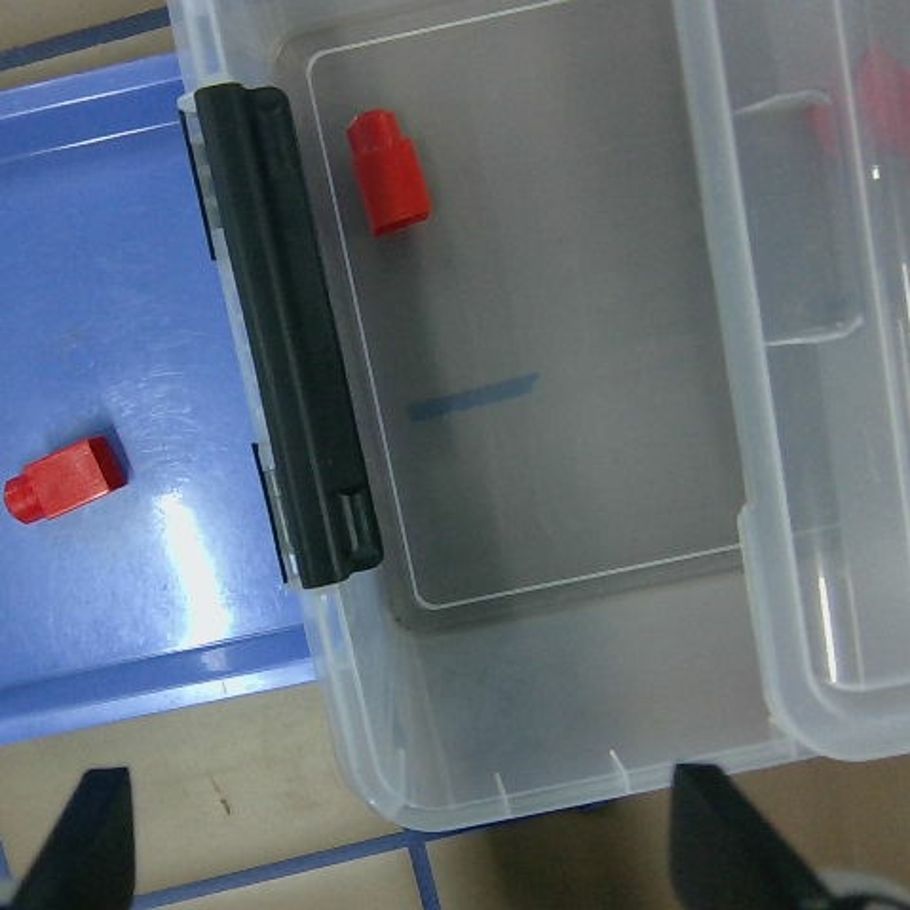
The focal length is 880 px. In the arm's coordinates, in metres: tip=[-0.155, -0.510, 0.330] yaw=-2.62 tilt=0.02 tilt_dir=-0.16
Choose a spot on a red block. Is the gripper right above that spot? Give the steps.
Red block: pixel (82, 472)
Spot straight below the gripper: (380, 570)
Error right in the picture ~ -0.153 m
Error up in the picture ~ 0.022 m
Picture right, in the arm's axes = (cos(yaw), sin(yaw)) = (cos(-2.62), sin(-2.62)) = (-0.867, -0.498)
Picture up, in the arm's axes = (-sin(yaw), cos(yaw)) = (0.498, -0.867)
Move = error right * picture right + error up * picture up = -0.153 * (-0.867, -0.498) + 0.022 * (0.498, -0.867) = (0.144, 0.057) m
New position = tip + move = (-0.155, -0.510) + (0.144, 0.057) = (-0.011, -0.453) m
Length of the move = sqrt(0.144**2 + 0.057**2) = 0.155 m
Lined up (within 0.02 m)? 0.155 >= 0.02, so no
